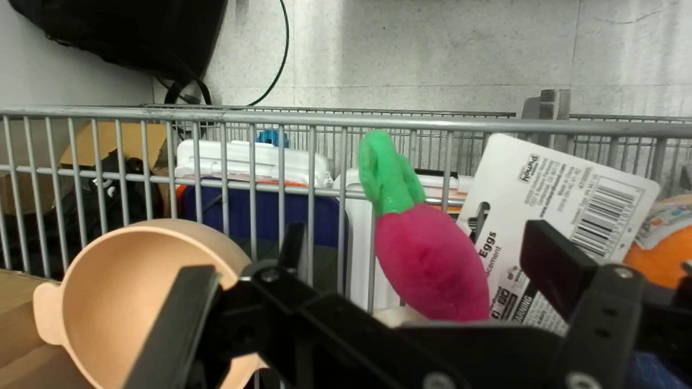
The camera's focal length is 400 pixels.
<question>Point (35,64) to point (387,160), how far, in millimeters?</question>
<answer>My estimate is 833 millimeters.</answer>
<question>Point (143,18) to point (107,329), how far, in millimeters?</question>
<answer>My estimate is 707 millimeters.</answer>
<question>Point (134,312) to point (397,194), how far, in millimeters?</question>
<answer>My estimate is 200 millimeters.</answer>
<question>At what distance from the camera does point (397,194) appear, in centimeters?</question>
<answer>19.5 centimeters from the camera.</answer>
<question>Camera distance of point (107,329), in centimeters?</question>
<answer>25.5 centimeters from the camera.</answer>
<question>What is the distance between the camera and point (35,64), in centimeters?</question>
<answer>73.6 centimeters.</answer>
